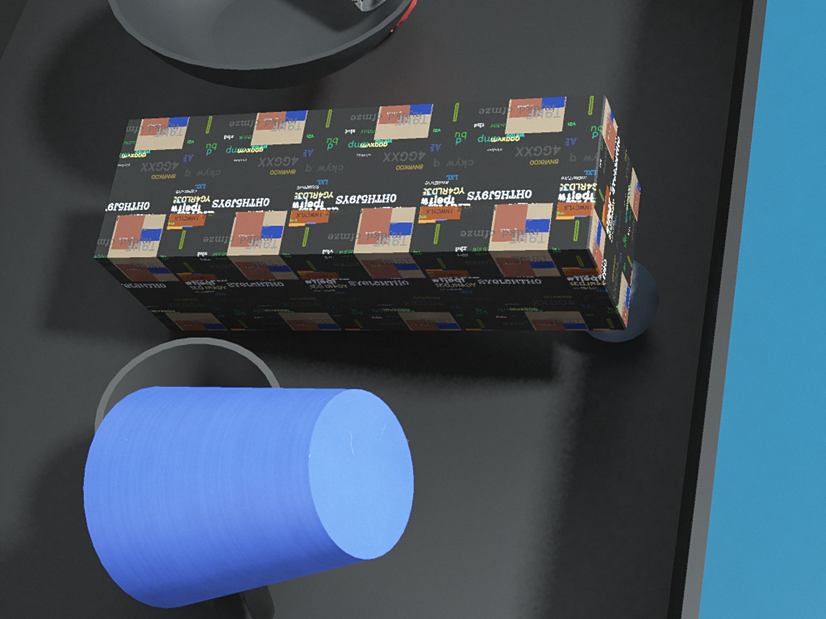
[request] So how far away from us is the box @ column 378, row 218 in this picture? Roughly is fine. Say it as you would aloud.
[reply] Sixty-five centimetres
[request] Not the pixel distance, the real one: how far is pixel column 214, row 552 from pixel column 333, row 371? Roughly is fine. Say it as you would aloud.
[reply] Twenty-two centimetres
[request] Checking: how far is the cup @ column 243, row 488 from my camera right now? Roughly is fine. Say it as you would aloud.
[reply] Fifty-one centimetres
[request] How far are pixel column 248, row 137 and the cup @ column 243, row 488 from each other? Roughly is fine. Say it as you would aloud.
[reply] Twenty-two centimetres
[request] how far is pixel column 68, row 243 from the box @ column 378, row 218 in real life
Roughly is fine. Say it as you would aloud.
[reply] Twenty-one centimetres
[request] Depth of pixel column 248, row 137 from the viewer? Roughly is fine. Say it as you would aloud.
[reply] Sixty-nine centimetres
